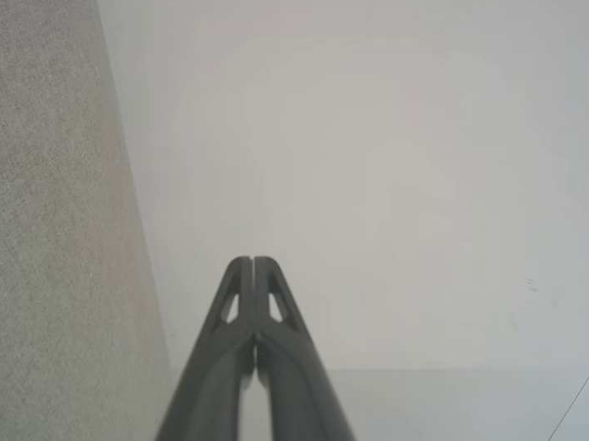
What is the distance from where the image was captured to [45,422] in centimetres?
22.7

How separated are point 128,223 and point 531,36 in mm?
459

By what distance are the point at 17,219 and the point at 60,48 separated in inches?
4.77

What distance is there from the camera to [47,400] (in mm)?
229

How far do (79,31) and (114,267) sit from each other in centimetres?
18.8

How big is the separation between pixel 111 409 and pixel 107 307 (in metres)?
0.09

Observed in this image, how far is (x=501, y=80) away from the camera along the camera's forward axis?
470mm

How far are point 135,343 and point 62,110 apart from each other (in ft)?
0.79

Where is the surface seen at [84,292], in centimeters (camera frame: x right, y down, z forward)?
(-14.7, 5.0, 27.3)

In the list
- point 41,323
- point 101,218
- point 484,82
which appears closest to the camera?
point 41,323

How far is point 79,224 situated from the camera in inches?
10.43

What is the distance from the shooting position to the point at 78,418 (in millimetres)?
268

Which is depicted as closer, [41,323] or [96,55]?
[41,323]

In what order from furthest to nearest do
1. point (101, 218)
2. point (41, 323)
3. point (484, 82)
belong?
point (484, 82) > point (101, 218) > point (41, 323)

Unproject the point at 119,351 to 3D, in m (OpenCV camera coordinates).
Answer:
(-0.152, 0.113, 0.344)

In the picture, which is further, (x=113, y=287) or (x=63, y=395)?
(x=113, y=287)

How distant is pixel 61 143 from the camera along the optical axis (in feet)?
0.80

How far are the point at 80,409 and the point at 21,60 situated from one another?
0.23 meters

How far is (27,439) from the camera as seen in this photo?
21.1 cm

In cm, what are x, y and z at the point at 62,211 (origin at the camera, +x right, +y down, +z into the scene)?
(-14.6, -0.6, 24.2)

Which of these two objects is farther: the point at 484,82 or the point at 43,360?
the point at 484,82

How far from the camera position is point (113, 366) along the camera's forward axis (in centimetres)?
32.6

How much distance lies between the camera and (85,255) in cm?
27.5
